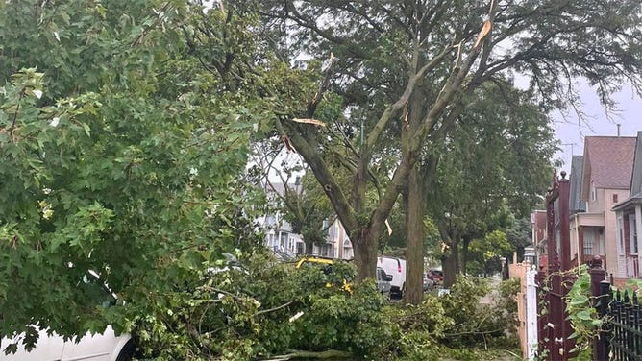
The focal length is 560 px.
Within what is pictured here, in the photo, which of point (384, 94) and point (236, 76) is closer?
point (236, 76)

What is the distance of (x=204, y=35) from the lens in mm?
10492

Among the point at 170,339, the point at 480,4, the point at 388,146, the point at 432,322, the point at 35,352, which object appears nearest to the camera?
the point at 35,352

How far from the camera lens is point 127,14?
3.39 meters

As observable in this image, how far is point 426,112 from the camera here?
15.5 meters

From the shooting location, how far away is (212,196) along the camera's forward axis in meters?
3.54

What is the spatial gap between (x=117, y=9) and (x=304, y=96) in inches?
328

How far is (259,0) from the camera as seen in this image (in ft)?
41.4

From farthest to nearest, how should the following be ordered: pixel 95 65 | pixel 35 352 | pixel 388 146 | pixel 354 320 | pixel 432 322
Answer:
pixel 388 146, pixel 432 322, pixel 354 320, pixel 35 352, pixel 95 65

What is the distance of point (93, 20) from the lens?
123 inches

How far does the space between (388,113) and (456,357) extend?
5.31 meters

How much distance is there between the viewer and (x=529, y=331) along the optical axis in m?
5.55

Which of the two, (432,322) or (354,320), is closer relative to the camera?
(354,320)

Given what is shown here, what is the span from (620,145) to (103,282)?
31654mm

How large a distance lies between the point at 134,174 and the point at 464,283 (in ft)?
32.7

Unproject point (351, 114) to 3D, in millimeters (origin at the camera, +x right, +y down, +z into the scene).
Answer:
(829, -1803, 15367)

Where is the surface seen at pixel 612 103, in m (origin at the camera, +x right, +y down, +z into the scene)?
(7.63, -2.02, 14.67)

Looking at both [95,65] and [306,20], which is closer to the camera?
[95,65]

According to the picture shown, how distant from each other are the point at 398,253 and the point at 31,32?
49.6m

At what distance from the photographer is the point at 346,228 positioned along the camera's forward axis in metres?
12.5

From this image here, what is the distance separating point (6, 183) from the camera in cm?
250

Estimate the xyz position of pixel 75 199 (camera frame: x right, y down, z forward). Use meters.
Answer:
(-1.18, 0.09, 2.69)

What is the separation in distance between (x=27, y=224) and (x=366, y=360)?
670cm
